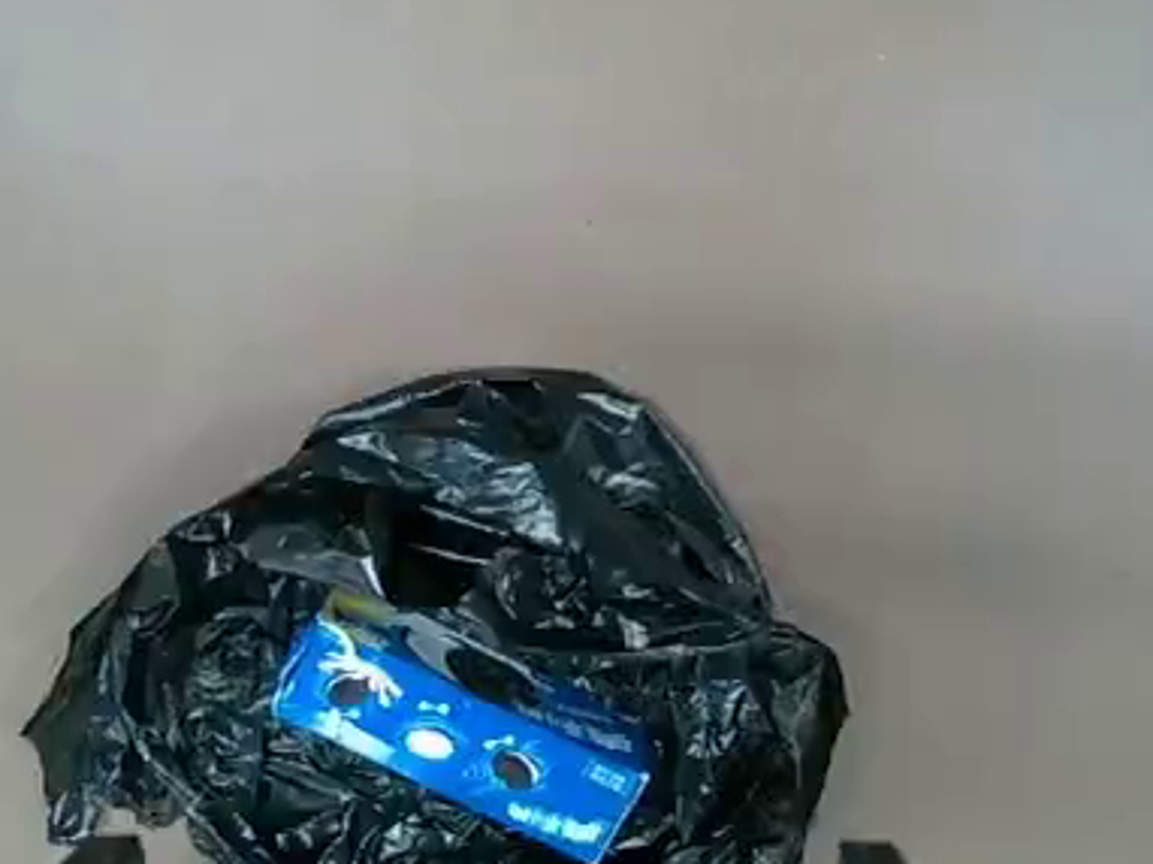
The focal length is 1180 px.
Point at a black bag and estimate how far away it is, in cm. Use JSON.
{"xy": [526, 509], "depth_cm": 48.8}
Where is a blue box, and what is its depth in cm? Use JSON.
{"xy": [544, 762], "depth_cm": 55.5}
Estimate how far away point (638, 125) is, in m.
0.55
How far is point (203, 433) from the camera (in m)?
0.57
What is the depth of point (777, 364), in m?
0.57
